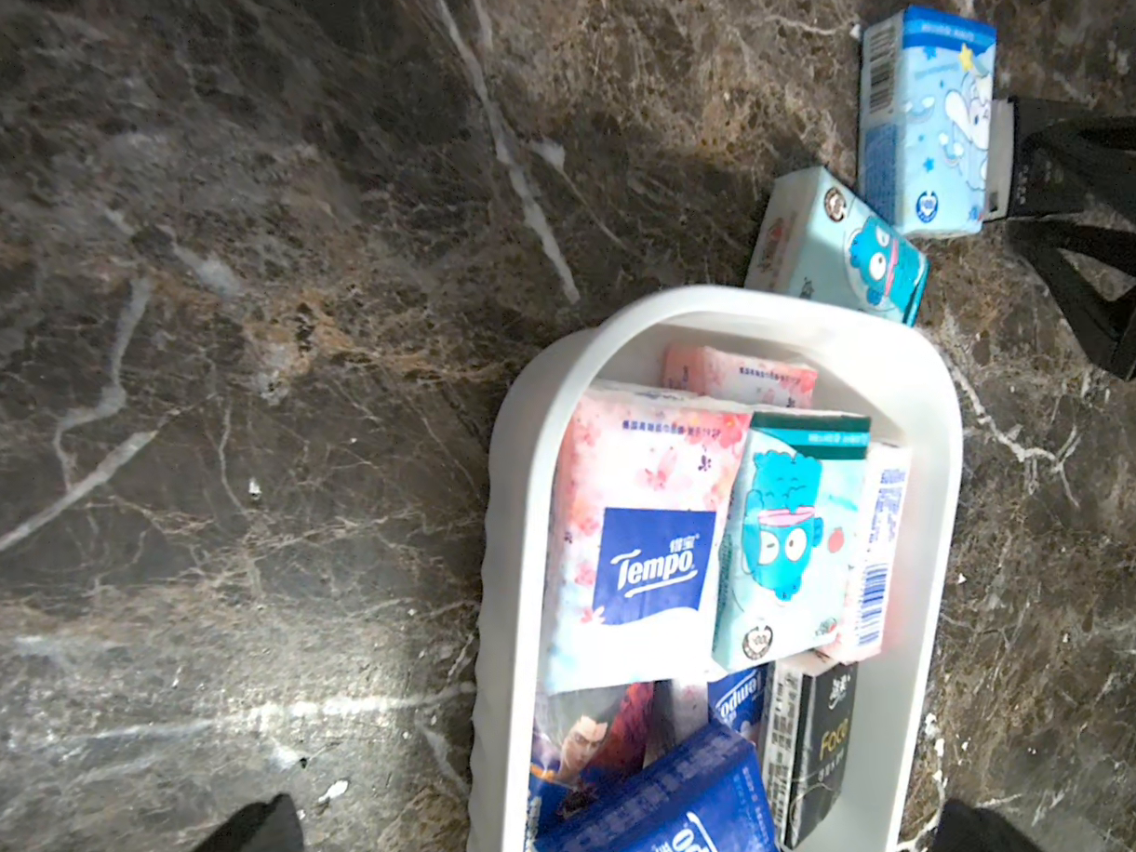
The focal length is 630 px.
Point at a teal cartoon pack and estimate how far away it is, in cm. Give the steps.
Location: (799, 484)
Opposite edges: (772, 658), (805, 411)
Span in pixels = √((805 − 772)² + (658 − 411)²) = 249 px
Physical span ≈ 7.1 cm
Distance = focal length × physical span ÷ span in pixels = 630 × 7.1 ÷ 249 = 18.0 cm
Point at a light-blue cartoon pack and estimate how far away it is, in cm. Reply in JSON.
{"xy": [929, 53], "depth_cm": 23.0}
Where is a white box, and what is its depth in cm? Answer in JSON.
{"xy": [886, 379], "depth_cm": 21.3}
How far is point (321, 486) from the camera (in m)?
0.177
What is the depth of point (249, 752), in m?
0.180
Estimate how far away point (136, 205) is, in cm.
14.5
